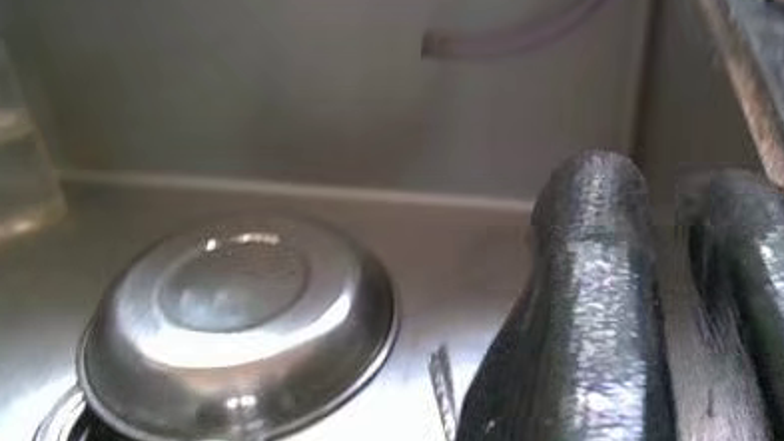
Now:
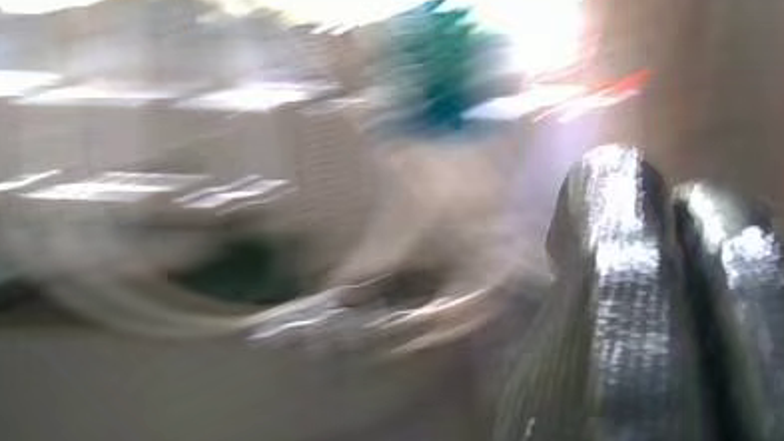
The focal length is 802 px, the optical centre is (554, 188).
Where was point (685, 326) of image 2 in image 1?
on the gripper
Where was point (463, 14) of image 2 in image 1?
out of view
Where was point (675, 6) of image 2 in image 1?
out of view
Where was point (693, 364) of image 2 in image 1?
on the gripper
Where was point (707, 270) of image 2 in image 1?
on the gripper
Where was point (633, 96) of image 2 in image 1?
out of view
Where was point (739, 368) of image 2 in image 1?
on the gripper
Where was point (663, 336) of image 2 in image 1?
on the gripper
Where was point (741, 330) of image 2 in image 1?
on the gripper
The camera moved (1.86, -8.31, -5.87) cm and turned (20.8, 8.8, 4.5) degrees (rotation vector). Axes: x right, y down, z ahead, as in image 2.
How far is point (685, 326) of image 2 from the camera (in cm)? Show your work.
Match in image 1: it moves with the camera, so can't triangulate
Depth by eye ~ 6.4 cm
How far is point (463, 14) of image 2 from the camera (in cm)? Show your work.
Match in image 1: out of view, so can't triangulate
Depth by eye ~ 44.0 cm
